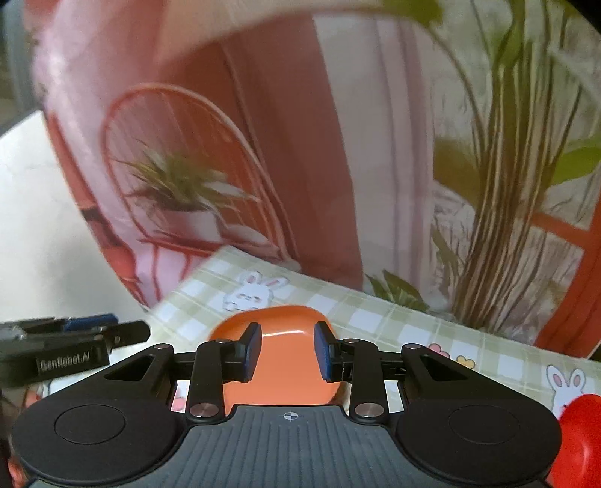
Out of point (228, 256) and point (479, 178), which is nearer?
point (479, 178)

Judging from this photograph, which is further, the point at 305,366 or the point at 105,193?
the point at 105,193

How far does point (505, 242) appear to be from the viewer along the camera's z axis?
9.19 inches

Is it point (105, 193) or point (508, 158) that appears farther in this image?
point (105, 193)

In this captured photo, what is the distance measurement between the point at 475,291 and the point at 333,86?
0.289 m

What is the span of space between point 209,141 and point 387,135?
237mm

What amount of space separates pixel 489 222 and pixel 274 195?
10.74 inches

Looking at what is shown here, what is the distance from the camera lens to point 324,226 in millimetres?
376

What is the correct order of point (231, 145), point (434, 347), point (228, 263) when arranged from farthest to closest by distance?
point (228, 263) > point (231, 145) > point (434, 347)

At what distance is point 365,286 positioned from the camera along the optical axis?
41.6 centimetres

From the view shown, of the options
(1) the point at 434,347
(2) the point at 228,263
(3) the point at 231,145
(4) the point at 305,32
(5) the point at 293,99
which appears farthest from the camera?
(2) the point at 228,263

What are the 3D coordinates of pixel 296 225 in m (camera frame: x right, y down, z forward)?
(0.012, -0.053, 0.402)

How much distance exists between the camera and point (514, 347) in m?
0.252

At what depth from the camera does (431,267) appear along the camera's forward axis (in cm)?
32.1

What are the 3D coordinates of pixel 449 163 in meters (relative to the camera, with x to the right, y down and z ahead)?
(0.152, -0.094, 0.223)

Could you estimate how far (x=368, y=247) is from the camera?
359 mm

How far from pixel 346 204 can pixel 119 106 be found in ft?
1.333

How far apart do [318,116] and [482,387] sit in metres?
0.272

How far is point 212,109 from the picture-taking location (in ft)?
1.001

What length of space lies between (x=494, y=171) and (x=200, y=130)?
0.354 meters

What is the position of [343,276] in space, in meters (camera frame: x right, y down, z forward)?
(0.085, 0.021, 0.429)

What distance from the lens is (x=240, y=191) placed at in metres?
0.399

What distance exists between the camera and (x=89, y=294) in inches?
36.37
